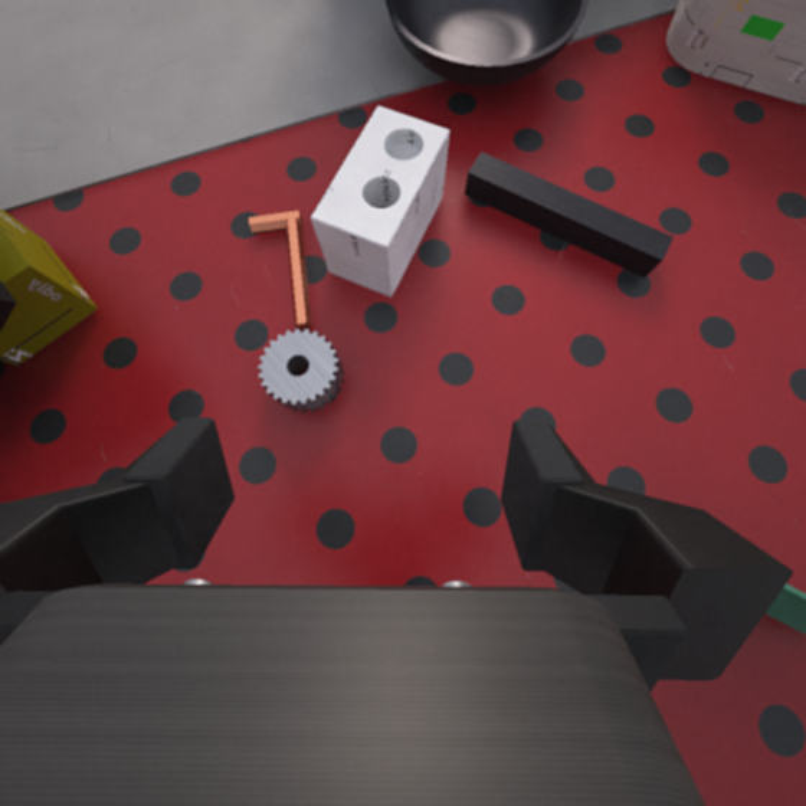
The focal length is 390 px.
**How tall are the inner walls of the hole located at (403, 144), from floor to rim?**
0.7 cm

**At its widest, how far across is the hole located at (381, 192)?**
1.6 cm

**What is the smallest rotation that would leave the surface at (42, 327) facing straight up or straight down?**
90°

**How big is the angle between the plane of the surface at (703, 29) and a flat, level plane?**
90°

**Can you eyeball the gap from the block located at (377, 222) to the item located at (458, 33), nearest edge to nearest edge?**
5.0 cm

